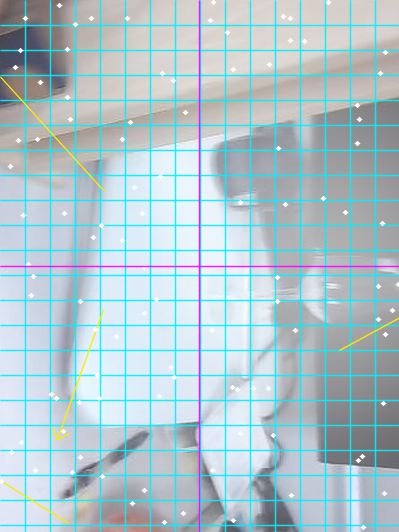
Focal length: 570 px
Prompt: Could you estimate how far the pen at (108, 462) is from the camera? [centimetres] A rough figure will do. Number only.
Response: 59

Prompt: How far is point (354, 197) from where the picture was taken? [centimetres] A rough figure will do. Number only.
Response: 79

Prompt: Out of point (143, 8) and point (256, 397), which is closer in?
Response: point (143, 8)

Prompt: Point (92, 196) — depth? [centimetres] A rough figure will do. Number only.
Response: 56

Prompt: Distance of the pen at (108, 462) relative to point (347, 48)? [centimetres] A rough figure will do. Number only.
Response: 47

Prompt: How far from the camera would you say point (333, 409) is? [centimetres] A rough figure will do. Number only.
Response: 73

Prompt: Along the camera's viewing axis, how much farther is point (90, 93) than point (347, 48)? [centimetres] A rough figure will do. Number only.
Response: 8

